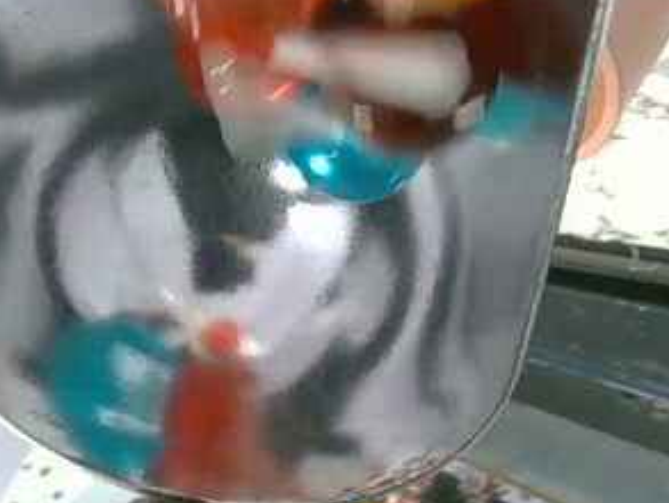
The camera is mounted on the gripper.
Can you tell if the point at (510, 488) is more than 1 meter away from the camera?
no
